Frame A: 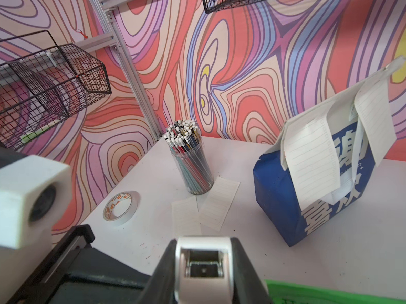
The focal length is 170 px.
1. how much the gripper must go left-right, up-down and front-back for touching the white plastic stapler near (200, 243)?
left 0.3 cm, up 1.0 cm, back 0.5 cm
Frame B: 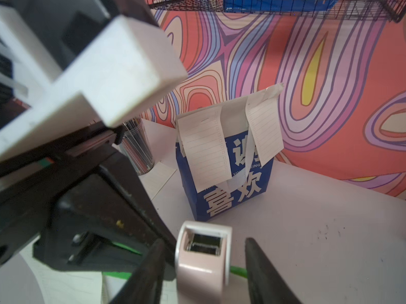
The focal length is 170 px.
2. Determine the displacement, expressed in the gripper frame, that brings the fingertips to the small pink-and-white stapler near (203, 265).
left 0.2 cm, down 0.9 cm, back 0.4 cm
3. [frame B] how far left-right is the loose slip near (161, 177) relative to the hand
left 13.6 cm
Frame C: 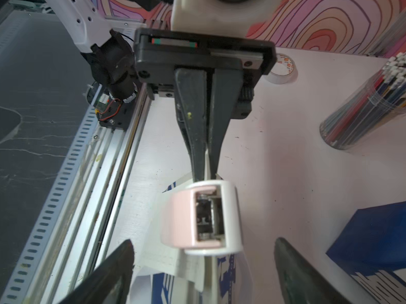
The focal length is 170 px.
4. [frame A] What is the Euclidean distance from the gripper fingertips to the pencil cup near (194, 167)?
approx. 33.3 cm
